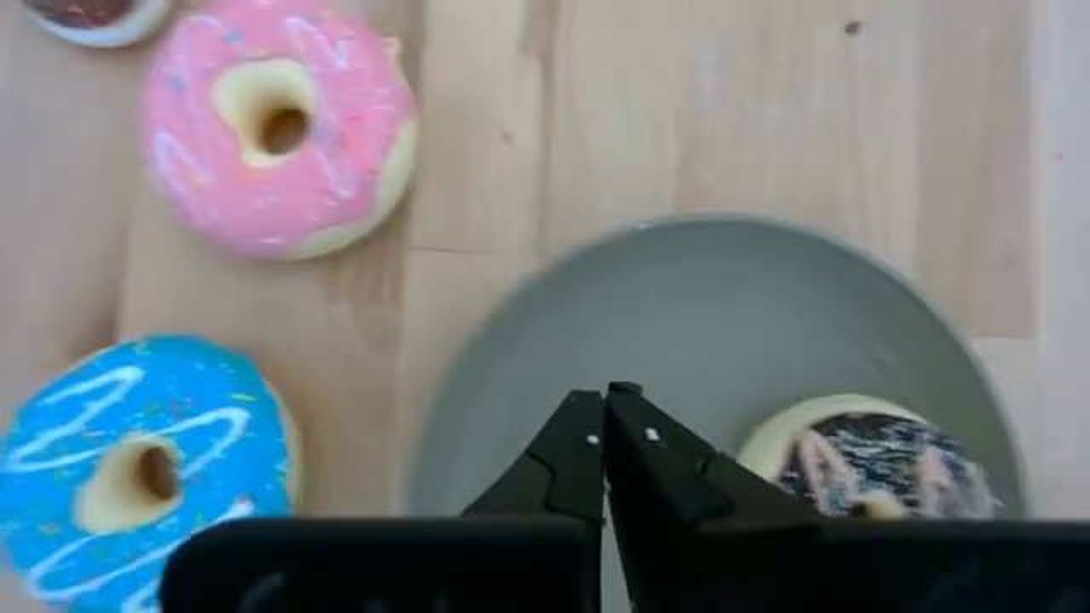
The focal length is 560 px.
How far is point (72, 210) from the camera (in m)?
0.184
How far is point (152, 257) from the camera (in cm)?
18.4
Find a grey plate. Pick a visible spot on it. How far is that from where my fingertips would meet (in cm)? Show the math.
Where the fingertips would meet: pixel (601, 403), depth ≈ 10.9 cm
Grey plate: pixel (716, 324), depth ≈ 19.2 cm
Forward = object depth - fingertip depth = 19.2 - 10.9 = 8.3 cm
Right of the fingertips ≈ 4.8 cm
Down from the fingertips ≈ -1.3 cm
Distance = √(forward² + right² + down²) = √(8.3² + 4.8² + (-1.3)²) = 9.7 cm
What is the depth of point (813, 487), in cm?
15.9
